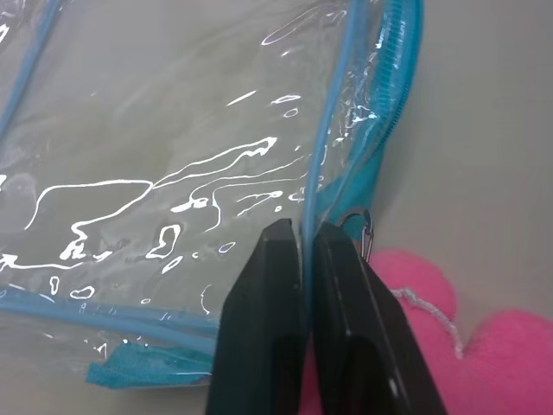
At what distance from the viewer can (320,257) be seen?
0.242 ft

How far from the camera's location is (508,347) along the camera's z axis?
0.325 ft

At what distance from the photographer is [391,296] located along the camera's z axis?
0.067m

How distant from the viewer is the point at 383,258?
12.3cm

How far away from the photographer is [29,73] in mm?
204

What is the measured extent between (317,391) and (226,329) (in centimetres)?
2.4

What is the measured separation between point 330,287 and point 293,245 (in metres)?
0.012

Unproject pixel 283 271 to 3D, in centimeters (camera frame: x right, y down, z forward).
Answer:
(0.1, 1.2, 6.7)

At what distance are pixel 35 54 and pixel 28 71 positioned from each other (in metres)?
0.014

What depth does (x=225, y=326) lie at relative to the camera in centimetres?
6.4

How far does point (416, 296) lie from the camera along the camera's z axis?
0.111 m

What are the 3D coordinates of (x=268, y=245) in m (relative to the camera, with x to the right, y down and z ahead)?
(-0.002, 0.008, 0.072)

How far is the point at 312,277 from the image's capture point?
0.076m

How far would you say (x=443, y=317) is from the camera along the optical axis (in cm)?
10.5

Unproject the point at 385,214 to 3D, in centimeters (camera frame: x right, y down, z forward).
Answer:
(4.0, 0.2, 12.6)
